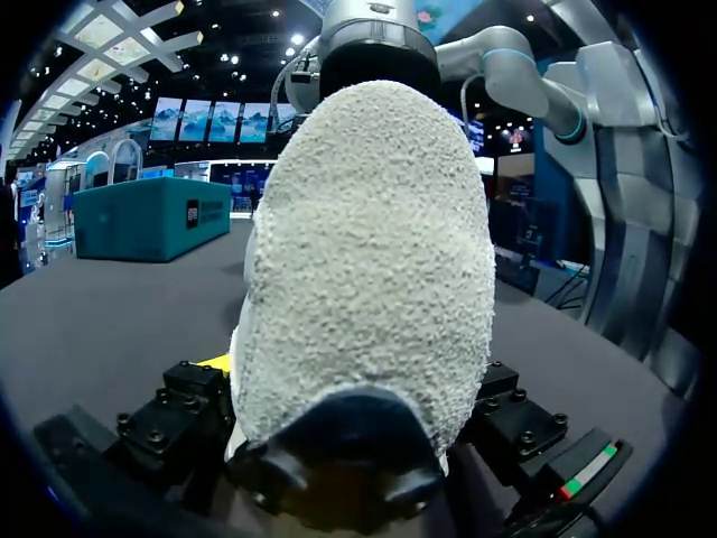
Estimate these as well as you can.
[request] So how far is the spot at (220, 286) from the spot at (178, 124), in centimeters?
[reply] 660.7
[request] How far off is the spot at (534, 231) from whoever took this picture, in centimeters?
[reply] 175.1
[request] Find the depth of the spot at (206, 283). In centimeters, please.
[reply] 25.4
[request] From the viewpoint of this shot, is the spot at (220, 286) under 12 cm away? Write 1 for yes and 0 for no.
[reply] 0
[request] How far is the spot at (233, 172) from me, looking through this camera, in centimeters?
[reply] 469.1
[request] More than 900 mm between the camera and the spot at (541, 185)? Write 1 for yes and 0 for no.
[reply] 1
